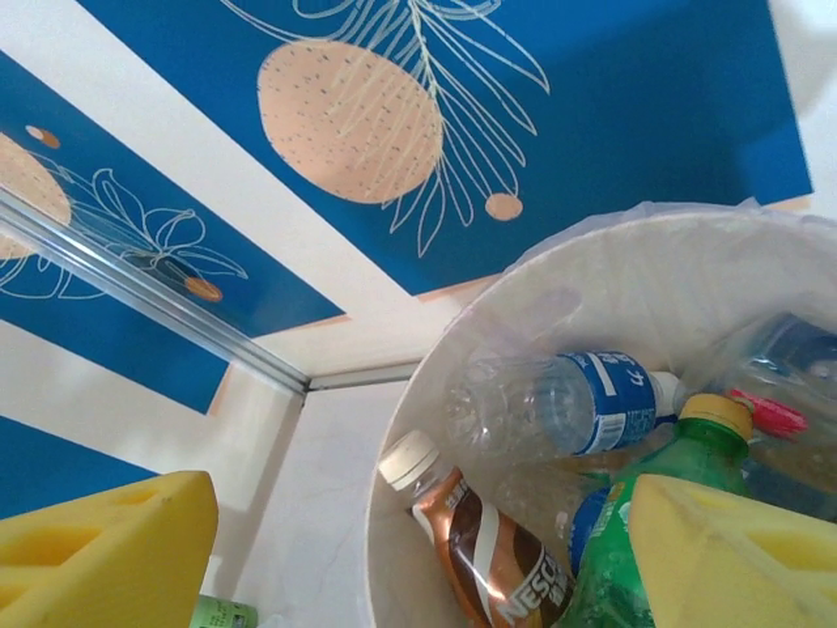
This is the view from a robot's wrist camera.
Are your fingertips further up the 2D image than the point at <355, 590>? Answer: Yes.
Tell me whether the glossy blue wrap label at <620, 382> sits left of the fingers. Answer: No
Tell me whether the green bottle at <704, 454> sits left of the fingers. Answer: No
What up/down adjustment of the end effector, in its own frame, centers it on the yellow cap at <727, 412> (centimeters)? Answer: The TCP, moving up or down in the gripper's own frame to center on the yellow cap at <727, 412>, needs to go 8.5 centimeters down.
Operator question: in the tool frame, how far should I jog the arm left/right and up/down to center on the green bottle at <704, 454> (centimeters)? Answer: The in-plane displacement from the gripper axis to the green bottle at <704, 454> amounts to 13.5 centimeters right and 9.7 centimeters down.
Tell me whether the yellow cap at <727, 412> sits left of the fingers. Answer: No
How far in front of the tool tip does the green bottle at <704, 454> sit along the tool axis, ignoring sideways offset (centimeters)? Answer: Estimated 12.0 centimeters.
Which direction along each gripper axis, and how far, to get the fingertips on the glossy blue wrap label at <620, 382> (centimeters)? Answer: It's 11.9 centimeters right, 10.2 centimeters down and 18.8 centimeters forward.
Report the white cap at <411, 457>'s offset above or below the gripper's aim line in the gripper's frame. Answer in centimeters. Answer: The up/down move of the end effector in its own frame that lines it up with the white cap at <411, 457> is 12.0 centimeters down.
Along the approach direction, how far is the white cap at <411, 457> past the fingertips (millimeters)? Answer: 143 millimeters forward.
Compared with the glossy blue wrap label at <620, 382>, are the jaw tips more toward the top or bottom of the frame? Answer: The jaw tips are closer to the bottom edge than the glossy blue wrap label at <620, 382>.
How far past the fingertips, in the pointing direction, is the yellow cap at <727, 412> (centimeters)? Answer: The yellow cap at <727, 412>: 13.6 centimeters.
